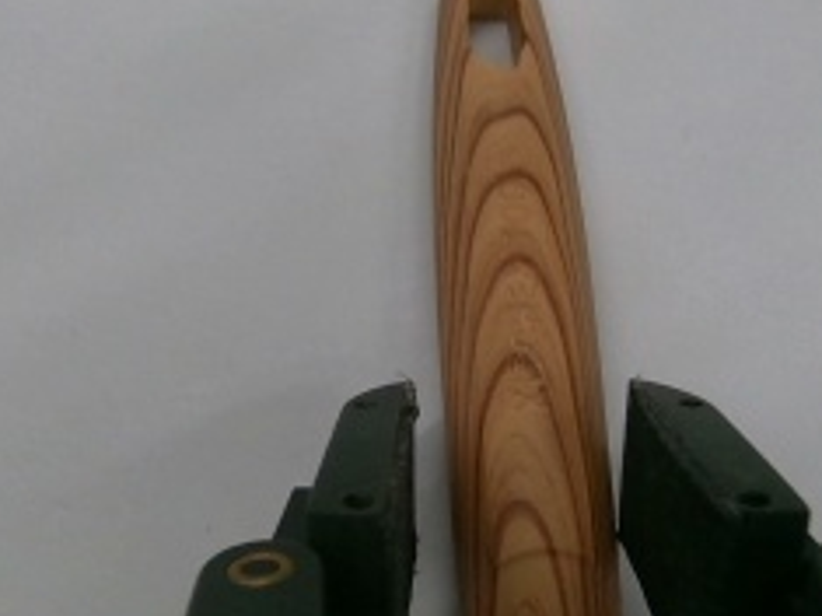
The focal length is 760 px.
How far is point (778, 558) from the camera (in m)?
0.070
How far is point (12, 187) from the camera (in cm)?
12.9
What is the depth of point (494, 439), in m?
0.089
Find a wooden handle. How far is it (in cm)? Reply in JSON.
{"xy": [522, 351], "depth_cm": 9.1}
